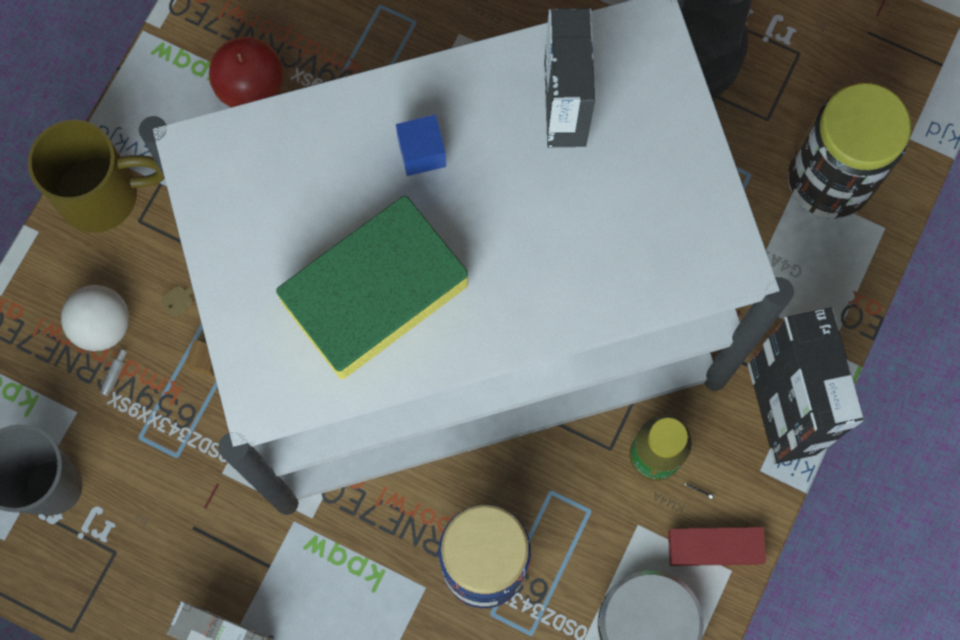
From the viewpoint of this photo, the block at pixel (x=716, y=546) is 1.26 m away.
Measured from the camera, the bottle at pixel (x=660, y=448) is 1.21 m away.
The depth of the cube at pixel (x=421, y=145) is 1.03 m.
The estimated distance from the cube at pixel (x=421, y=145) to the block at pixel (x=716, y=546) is 0.45 m.
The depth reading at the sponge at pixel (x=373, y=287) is 1.00 m.
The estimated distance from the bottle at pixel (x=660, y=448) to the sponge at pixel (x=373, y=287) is 0.32 m.
